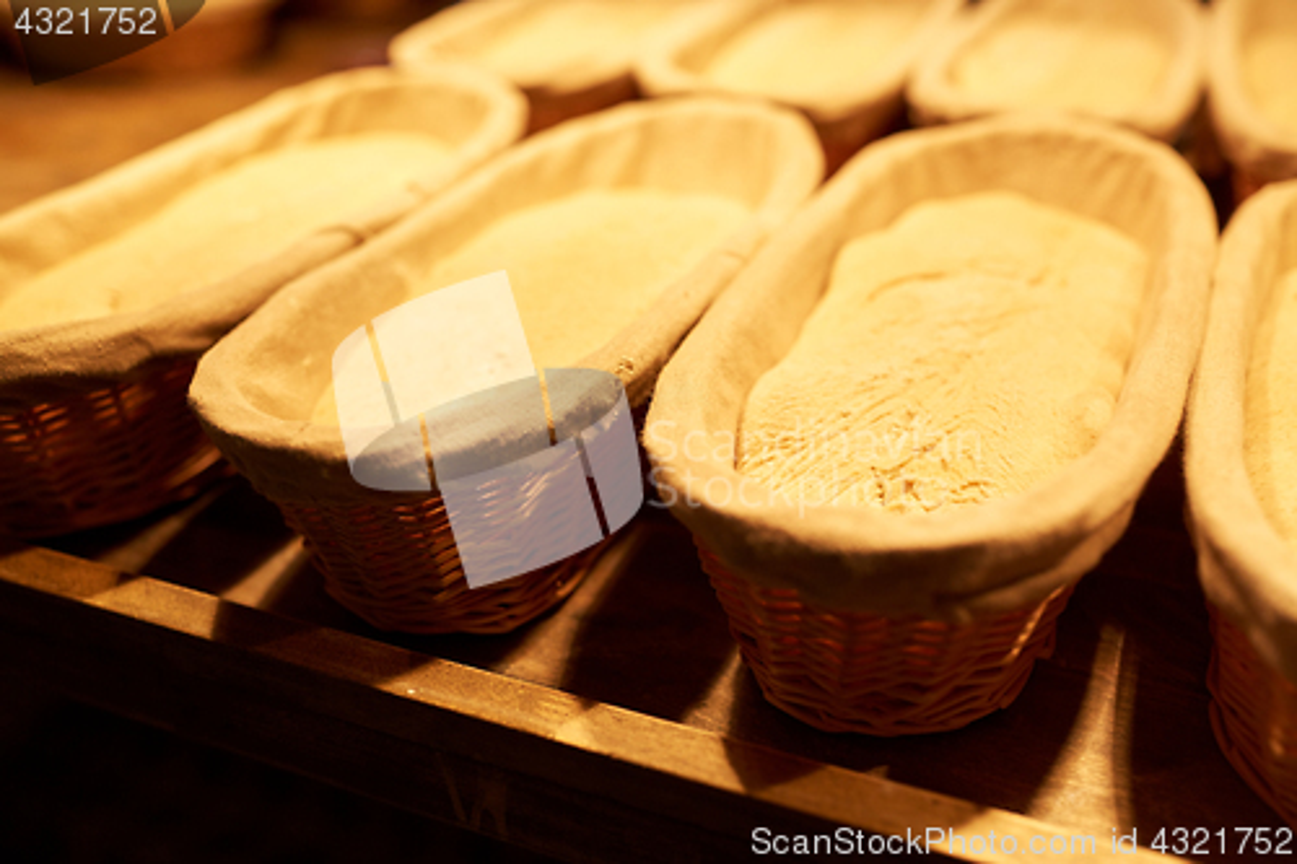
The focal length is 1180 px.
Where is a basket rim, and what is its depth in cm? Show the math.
Position in the image: (621, 354)
Endpoints: (206, 426), (813, 131)
Apparent size = sqrt((813 - 206)^2 + (426 - 131)^2) = 675 px
Real size ≈ 25.3 cm
Depth = focal length * real size / apparent size = 1180 * 25.3 / 675 = 44.2 cm
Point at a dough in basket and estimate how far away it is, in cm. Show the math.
Position in the image: (587, 263)
Endpoints: (312, 413), (743, 206)
Apparent size = sqrt((743 - 312)^2 + (413 - 206)^2) = 478 px
Real size ≈ 22.2 cm
Depth = focal length * real size / apparent size = 1180 * 22.2 / 478 = 54.8 cm
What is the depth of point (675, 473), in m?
0.364
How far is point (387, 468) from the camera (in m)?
0.378
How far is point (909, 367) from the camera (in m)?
0.446
